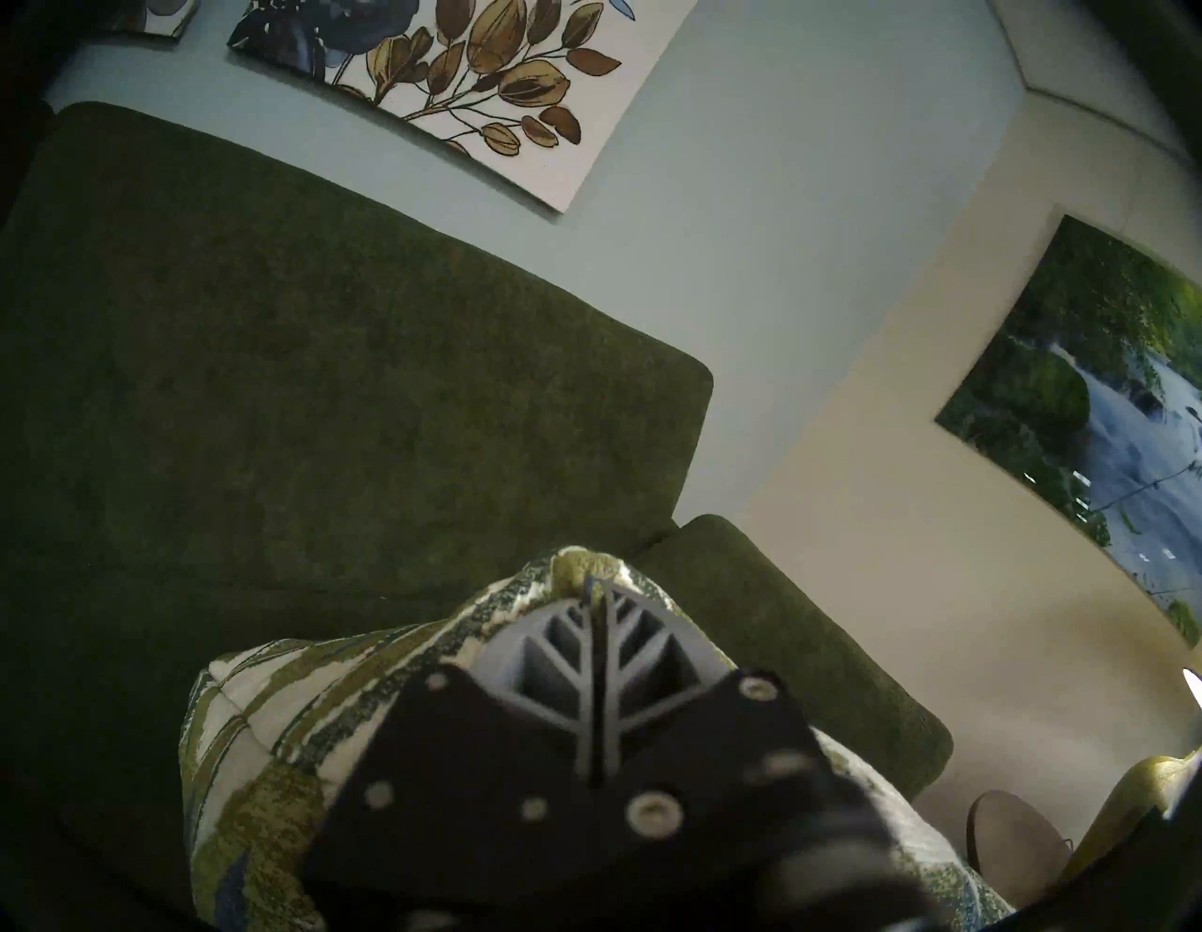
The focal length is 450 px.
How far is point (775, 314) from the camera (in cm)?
121.9
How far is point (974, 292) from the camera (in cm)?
125.9
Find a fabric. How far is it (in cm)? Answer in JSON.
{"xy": [744, 603], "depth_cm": 59.7}
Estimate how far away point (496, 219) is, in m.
0.788
